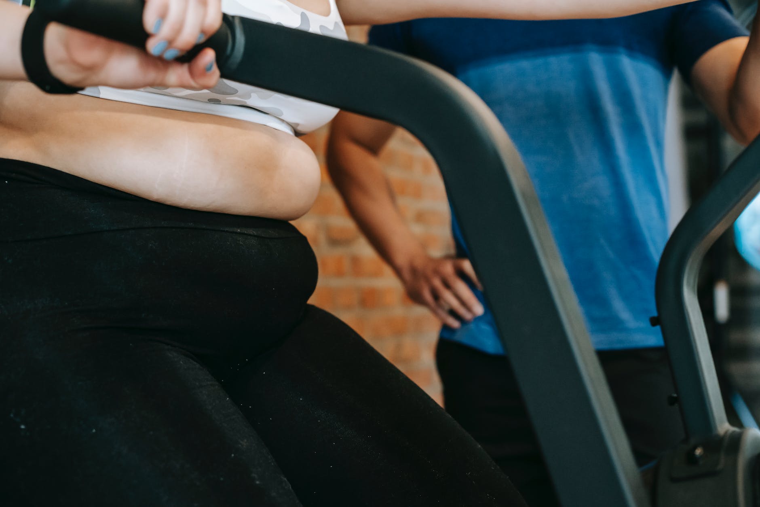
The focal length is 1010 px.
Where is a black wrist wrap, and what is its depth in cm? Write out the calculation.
Pixel: (39, 56)
Edge pixels: (29, 14), (51, 93)
Apparent size = sqrt((51 - 29)**2 + (93 - 14)**2) = 82 px
Real size ~ 6.5 cm
Depth = focal length * real size / apparent size = 1010 * 6.5 / 82 = 80.1 cm
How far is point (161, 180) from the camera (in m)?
0.909
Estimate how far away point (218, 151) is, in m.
0.934
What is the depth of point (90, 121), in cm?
90.8
